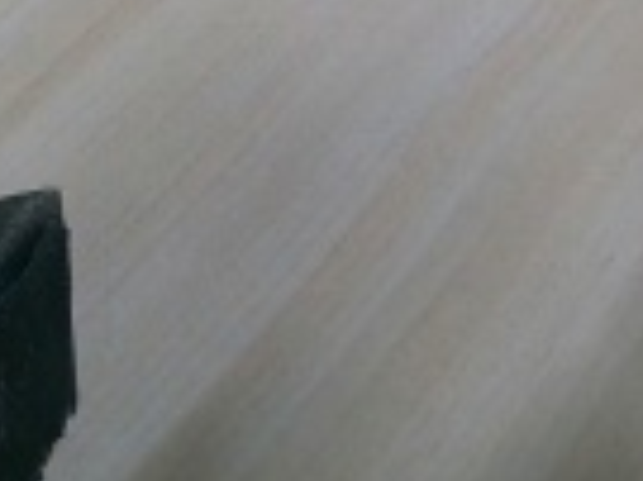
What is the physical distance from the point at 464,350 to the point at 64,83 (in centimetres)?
6.6

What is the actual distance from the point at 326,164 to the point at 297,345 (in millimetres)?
26

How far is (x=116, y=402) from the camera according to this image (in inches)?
5.01

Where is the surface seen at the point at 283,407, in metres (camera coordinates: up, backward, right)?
(-0.020, -0.127, -0.004)

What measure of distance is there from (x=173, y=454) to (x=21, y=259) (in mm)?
46

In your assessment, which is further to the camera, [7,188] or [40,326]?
[7,188]

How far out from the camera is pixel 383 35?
14.9 cm

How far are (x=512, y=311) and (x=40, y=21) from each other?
7.8 cm

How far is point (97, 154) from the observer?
14.1 centimetres

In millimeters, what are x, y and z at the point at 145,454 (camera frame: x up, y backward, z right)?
(-25, -125, -21)

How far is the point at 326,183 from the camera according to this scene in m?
0.14

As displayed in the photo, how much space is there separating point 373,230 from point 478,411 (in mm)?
27

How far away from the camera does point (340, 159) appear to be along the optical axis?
14.1cm

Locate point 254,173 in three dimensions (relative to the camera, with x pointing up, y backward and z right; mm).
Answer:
(9, -140, -9)

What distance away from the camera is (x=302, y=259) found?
5.31 inches

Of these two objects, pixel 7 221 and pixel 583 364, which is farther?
pixel 583 364

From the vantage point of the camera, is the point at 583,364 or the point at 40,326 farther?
the point at 583,364

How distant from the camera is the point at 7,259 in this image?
84mm

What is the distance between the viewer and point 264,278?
0.13m

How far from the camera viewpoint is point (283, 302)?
0.13 meters
